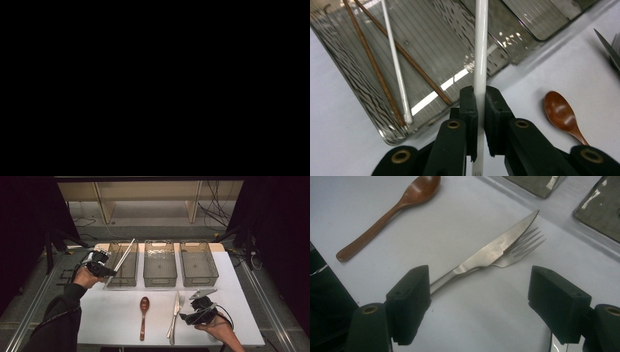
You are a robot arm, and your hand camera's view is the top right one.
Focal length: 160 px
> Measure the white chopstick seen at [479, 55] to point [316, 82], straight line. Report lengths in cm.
Approx. 25.4 cm.
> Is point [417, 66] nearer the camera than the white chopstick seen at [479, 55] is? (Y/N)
N.
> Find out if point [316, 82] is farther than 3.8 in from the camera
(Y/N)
Y.
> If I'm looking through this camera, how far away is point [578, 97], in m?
Approx. 0.258 m.
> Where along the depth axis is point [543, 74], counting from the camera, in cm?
Approx. 26.2 cm.
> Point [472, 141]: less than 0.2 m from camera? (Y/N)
Y.
